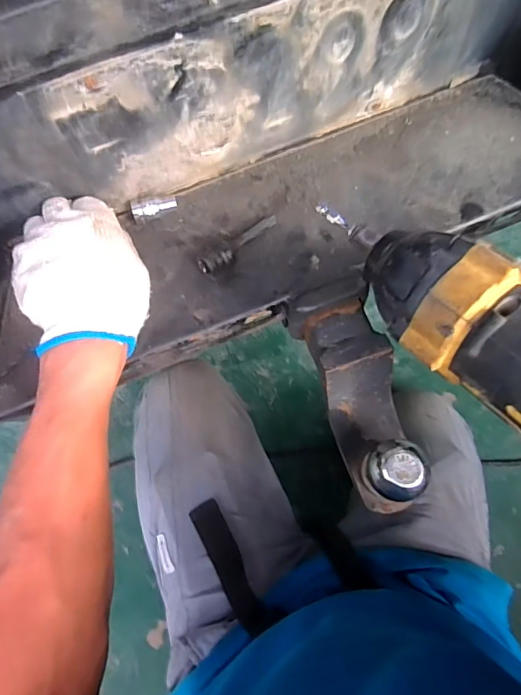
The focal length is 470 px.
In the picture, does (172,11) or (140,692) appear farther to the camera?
(140,692)

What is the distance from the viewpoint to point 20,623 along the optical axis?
10.34 inches

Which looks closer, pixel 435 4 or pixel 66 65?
pixel 66 65

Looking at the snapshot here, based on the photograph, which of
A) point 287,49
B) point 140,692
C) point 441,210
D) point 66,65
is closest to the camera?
point 66,65

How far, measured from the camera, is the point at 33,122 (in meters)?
0.315

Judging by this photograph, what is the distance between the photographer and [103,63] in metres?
0.298

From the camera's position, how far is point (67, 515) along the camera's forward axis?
0.933 ft

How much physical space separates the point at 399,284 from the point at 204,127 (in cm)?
23.7

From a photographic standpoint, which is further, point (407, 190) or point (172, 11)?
point (407, 190)

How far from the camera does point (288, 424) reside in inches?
34.86

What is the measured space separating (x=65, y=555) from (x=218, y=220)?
0.287 metres

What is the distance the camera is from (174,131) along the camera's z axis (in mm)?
369

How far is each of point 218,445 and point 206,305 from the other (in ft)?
0.757

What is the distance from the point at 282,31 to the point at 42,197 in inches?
8.58

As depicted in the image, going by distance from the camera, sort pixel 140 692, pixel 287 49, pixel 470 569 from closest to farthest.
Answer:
pixel 287 49
pixel 470 569
pixel 140 692

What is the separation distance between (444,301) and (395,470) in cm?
19.3

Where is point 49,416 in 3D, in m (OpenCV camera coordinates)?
(-0.134, 0.044, 0.300)

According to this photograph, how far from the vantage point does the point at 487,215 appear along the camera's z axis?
1.360 feet

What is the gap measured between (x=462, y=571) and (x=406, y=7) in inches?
20.81

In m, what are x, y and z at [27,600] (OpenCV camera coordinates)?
(-0.131, 0.142, 0.266)

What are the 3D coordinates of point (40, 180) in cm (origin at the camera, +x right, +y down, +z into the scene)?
(-16.7, -12.7, 36.0)

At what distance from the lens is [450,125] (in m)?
0.440

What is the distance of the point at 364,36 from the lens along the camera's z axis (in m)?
0.359
